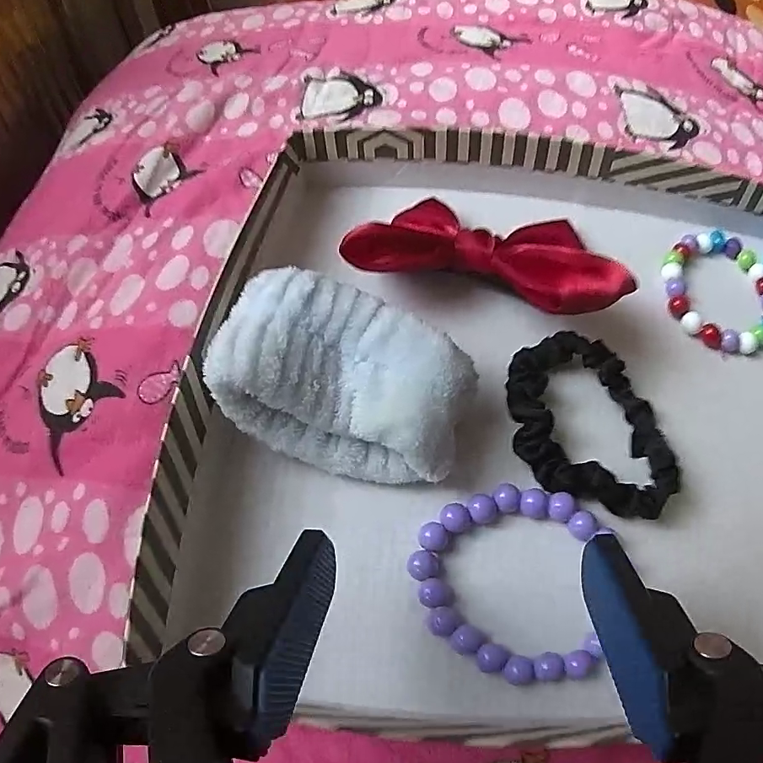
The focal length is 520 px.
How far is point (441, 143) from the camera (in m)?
0.211
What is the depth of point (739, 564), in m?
0.163
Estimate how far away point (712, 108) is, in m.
0.269
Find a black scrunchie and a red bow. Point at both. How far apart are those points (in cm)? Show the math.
Black scrunchie: at (535, 446), depth ≈ 17.0 cm
Red bow: at (545, 260), depth ≈ 18.0 cm
Offset across the image ≈ 6.7 cm
Depth offset = 18.0 - 17.0 = 1.0 cm
Straight-line distance = sqrt(offset across the image^2 + depth offset^2) = sqrt(6.7^2 + 1.0^2) = 6.8 cm
